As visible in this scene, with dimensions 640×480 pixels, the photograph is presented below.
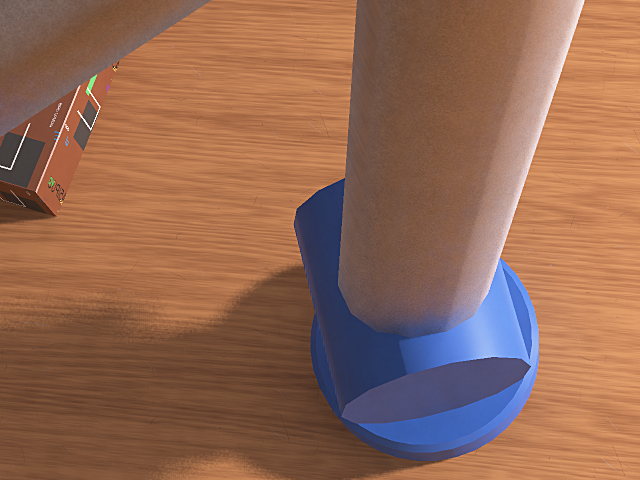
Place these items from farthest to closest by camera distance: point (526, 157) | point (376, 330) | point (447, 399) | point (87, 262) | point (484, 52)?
1. point (87, 262)
2. point (447, 399)
3. point (376, 330)
4. point (526, 157)
5. point (484, 52)

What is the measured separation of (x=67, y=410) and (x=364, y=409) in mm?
249

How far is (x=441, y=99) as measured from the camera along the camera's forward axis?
61.7cm

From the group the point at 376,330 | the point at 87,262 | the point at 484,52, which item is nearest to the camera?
the point at 484,52

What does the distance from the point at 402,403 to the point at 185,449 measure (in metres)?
0.194

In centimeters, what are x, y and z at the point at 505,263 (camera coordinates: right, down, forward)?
(11.5, 1.5, 105.1)

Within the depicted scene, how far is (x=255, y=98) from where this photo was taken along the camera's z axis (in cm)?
114.3

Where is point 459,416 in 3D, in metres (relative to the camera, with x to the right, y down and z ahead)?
(0.084, 0.106, 1.021)

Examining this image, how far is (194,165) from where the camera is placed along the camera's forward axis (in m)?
1.134

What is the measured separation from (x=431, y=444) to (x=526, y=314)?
3.88 inches

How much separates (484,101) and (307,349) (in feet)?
1.599

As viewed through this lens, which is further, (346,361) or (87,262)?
(87,262)

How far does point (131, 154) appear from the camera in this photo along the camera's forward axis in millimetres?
1143

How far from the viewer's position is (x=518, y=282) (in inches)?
41.12

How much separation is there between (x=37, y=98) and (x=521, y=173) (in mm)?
245

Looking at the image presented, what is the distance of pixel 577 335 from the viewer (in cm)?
106.3

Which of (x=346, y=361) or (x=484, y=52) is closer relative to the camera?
(x=484, y=52)

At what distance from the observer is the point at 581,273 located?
1.075 meters

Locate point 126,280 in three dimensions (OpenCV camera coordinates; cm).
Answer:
(-12.7, 2.7, 111.5)

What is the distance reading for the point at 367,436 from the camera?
1028 mm

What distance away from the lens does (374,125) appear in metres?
0.672

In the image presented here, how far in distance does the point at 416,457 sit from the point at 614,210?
20.5 cm
